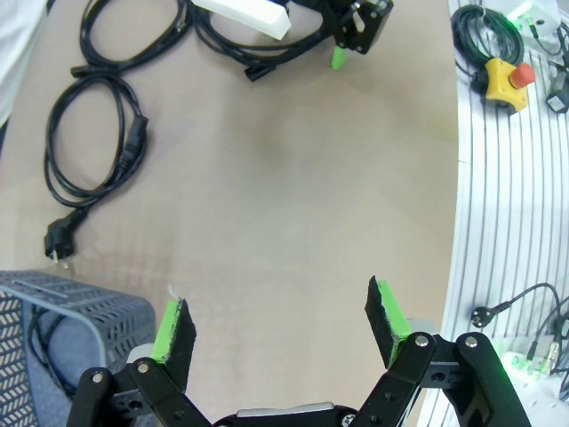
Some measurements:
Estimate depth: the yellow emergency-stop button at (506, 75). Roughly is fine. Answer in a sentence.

The camera depth at the yellow emergency-stop button at (506, 75) is 43 cm.

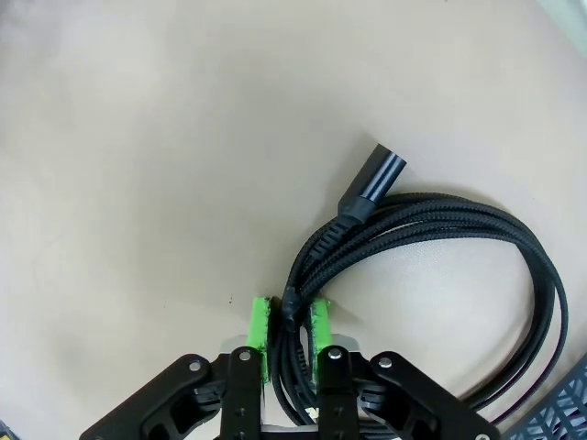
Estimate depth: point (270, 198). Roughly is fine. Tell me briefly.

The camera depth at point (270, 198) is 15 cm.

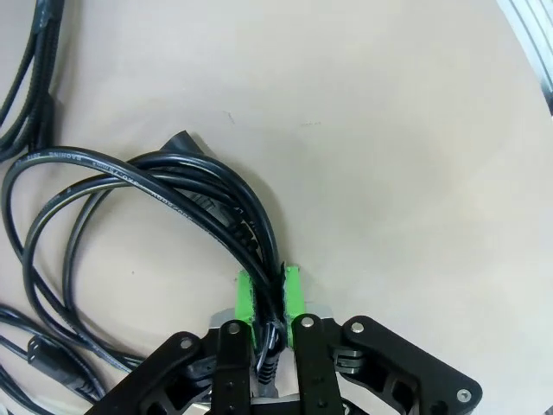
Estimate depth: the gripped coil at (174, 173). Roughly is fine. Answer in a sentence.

The camera depth at the gripped coil at (174, 173) is 13 cm.

